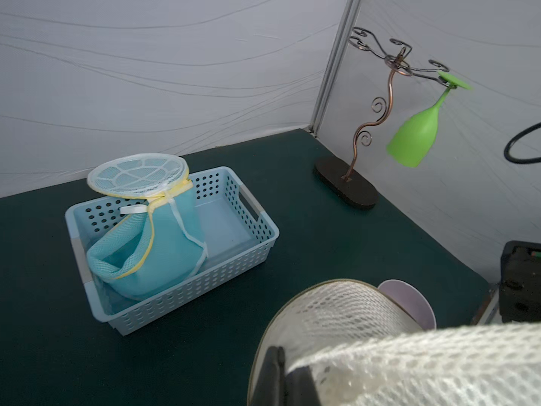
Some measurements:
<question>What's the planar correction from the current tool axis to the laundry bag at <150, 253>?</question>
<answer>Left by 203 mm, down by 129 mm.</answer>
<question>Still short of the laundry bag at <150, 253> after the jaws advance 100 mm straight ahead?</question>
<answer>Yes.</answer>
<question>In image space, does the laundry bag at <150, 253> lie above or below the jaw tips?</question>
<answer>Above.</answer>
